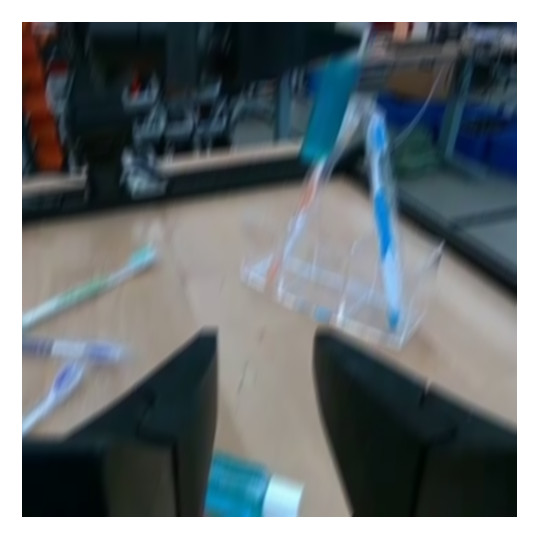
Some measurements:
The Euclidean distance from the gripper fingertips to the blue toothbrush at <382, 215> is 310 mm.
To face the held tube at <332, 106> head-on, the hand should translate 64 mm right and 55 mm up.
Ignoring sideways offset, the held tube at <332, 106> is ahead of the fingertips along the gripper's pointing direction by 224 mm.
